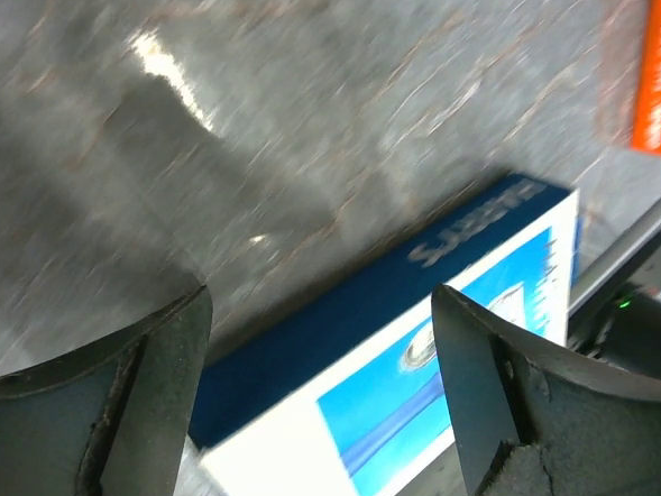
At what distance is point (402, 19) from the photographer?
0.15m

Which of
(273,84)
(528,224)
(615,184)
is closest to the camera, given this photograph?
(273,84)

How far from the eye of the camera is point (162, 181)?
0.13m

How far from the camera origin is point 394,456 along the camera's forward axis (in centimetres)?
20.7

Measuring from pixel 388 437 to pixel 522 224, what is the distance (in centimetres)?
11.0

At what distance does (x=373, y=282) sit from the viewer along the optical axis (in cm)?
18.1

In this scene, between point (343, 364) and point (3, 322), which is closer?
point (3, 322)

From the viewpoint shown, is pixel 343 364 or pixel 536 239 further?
pixel 536 239

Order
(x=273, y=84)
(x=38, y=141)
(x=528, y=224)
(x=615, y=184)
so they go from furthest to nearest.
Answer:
1. (x=615, y=184)
2. (x=528, y=224)
3. (x=273, y=84)
4. (x=38, y=141)

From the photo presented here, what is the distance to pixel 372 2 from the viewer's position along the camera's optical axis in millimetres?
143

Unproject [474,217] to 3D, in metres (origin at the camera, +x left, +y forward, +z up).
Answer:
(-0.064, 0.198, 0.014)

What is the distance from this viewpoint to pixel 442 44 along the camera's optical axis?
0.17m

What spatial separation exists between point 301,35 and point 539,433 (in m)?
0.12

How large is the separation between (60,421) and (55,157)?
0.245ft

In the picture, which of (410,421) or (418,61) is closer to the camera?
(418,61)

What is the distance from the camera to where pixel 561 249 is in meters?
0.21

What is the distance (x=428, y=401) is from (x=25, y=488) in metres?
0.17

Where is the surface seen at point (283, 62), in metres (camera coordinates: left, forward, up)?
(0.015, 0.135, 0.058)

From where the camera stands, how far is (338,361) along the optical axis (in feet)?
0.51

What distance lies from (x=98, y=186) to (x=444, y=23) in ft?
0.44

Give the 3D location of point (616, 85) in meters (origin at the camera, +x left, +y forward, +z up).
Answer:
(-0.159, 0.243, 0.090)

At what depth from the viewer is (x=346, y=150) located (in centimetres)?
16.1
